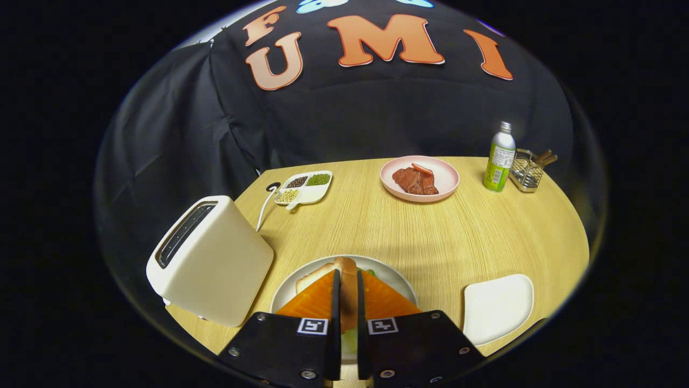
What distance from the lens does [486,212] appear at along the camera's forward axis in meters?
0.297

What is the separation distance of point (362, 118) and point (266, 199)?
471 millimetres

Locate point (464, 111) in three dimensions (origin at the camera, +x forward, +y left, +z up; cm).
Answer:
(44.6, -40.6, 36.5)

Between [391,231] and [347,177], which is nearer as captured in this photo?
[391,231]

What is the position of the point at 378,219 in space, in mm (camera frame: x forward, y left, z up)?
(358, -60, -42)

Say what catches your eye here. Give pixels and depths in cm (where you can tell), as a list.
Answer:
- bread slice (346, 280)
- toaster (215, 259): 17.0 cm
- plate (395, 277): 20.8 cm

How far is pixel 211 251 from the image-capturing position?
0.166 metres

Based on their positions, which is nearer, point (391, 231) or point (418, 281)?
point (418, 281)

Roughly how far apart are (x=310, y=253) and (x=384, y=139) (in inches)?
21.26

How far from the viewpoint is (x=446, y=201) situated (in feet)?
1.176

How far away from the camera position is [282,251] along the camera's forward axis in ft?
1.054

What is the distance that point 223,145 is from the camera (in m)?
0.707

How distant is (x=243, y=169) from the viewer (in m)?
0.836

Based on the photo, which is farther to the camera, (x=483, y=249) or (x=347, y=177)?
(x=347, y=177)

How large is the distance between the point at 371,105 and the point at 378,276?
23.99 inches

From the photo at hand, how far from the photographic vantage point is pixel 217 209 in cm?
18.9

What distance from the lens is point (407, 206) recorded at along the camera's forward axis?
1.223ft

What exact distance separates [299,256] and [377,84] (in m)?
0.636
